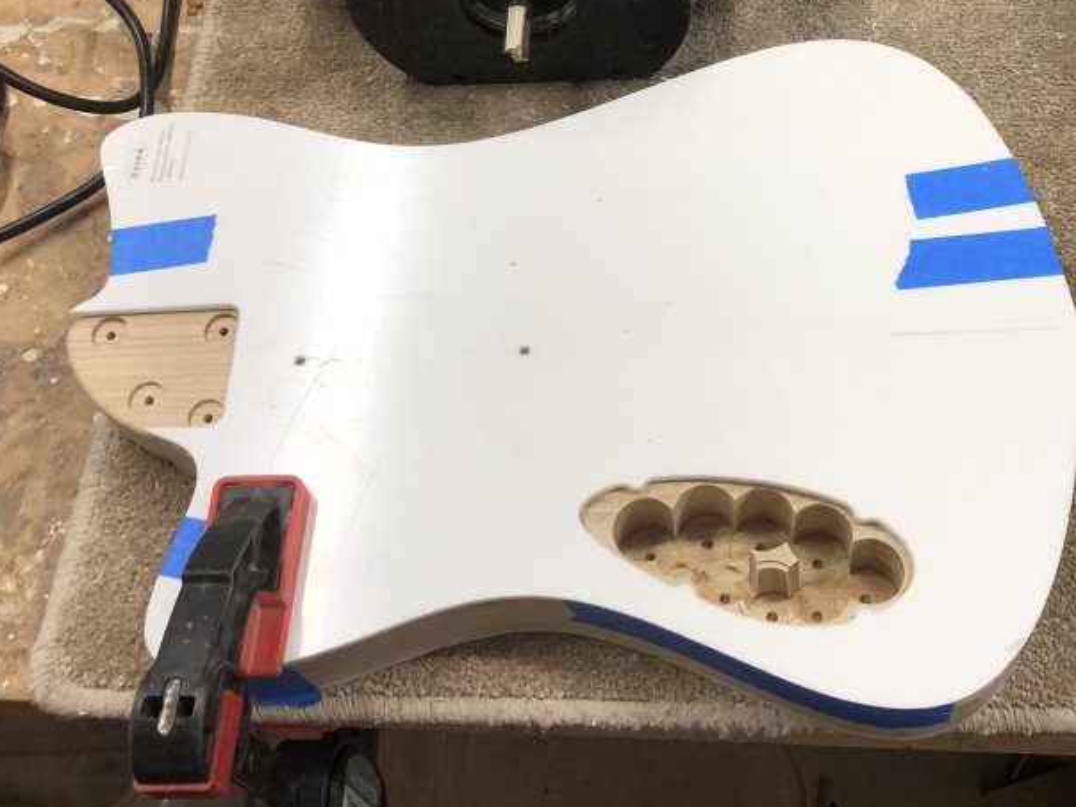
> Can you estimate how long the blue painter's tape near (761,675) is in inches? Number only.
5.6
> Report the point-to-point distance between the blue painter's tape near (761,675) and the red clamp near (222,638). Give it in inches. Number only.
7.4
